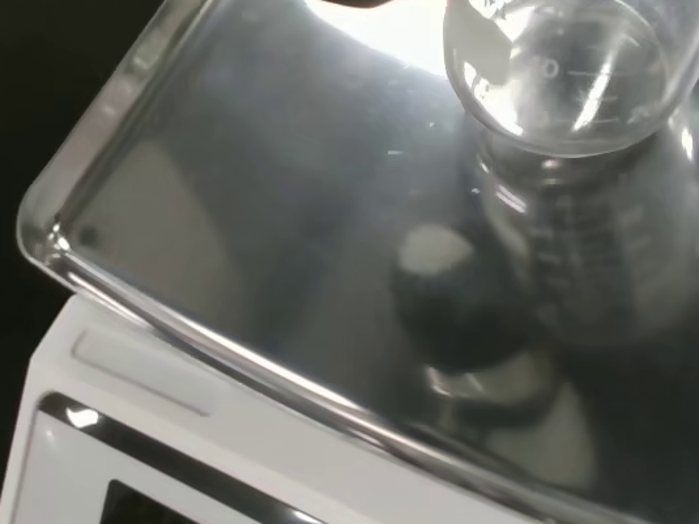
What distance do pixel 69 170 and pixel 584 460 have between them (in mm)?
128

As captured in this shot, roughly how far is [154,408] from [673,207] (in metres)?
0.117

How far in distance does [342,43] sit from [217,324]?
0.252 ft

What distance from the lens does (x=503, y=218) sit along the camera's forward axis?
164mm

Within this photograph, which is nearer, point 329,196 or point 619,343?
point 619,343

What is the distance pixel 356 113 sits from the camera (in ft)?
0.608

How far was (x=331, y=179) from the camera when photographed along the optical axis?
17.8 centimetres

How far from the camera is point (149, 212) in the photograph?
0.600ft

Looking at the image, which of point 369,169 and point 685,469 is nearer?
point 685,469

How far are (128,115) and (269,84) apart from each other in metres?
0.034

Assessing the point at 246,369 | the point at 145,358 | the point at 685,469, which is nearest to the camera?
the point at 685,469

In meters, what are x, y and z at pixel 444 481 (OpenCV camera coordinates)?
(0.018, 0.042, 0.150)

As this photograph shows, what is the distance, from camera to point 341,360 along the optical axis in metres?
0.157

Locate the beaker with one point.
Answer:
[576,63]

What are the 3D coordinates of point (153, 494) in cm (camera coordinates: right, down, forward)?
(-4.3, 5.1, 17.7)

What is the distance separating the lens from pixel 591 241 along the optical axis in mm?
158

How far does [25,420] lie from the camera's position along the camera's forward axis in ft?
0.627

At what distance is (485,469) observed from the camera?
0.469 ft
